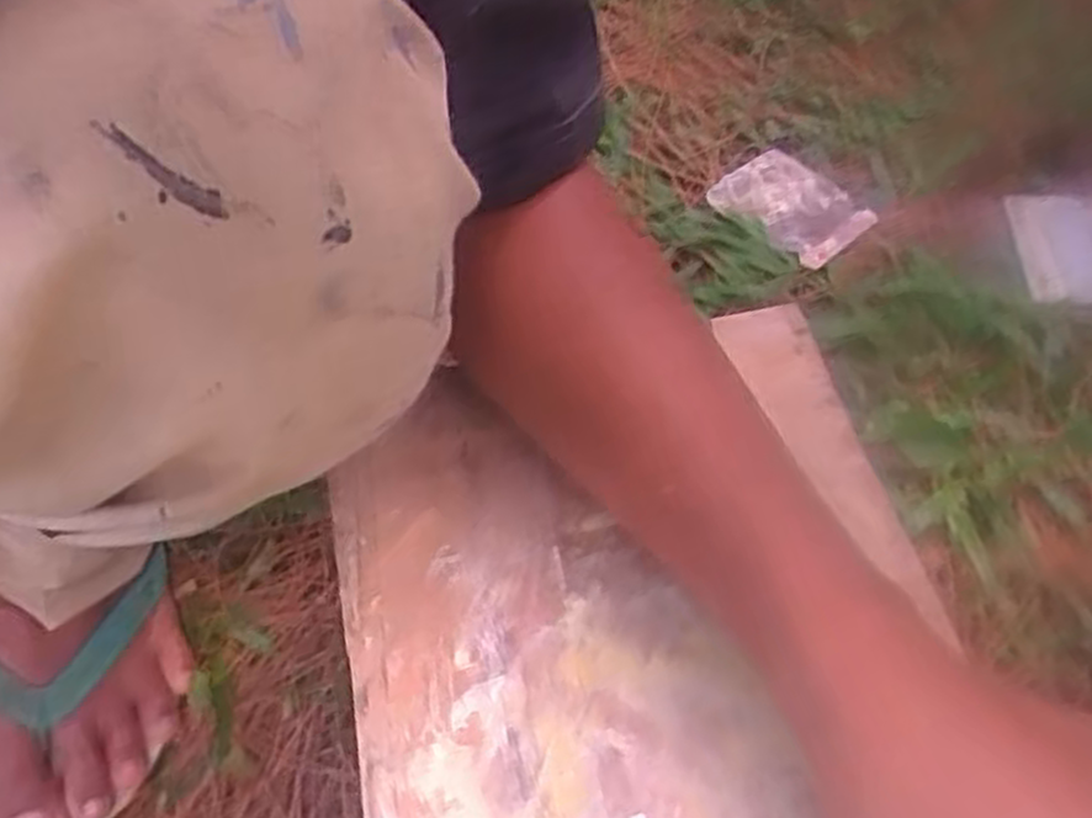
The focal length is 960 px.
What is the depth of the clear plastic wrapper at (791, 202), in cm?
70.8
